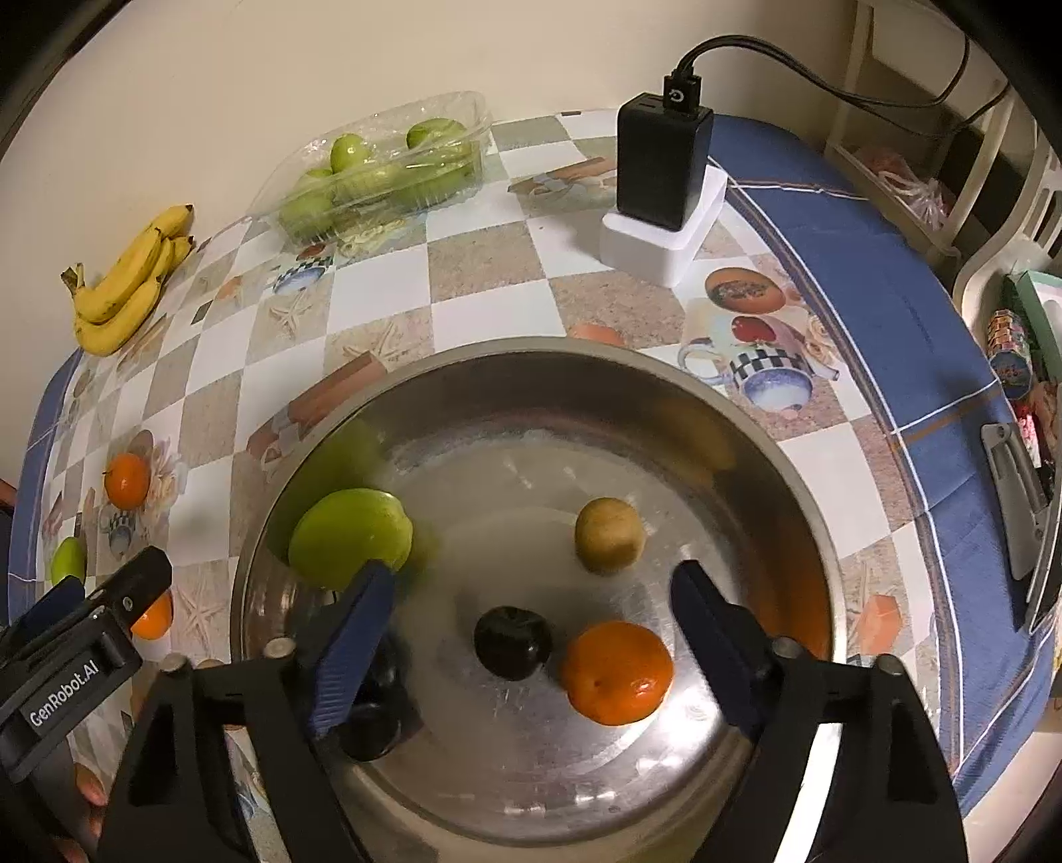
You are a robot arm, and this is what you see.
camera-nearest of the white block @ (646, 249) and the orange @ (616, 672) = orange
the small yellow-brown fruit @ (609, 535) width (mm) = 25
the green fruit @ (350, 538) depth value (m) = 0.13
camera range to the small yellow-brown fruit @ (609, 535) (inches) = 5
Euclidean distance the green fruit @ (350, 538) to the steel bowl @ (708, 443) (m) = 0.14
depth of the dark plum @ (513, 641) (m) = 0.12
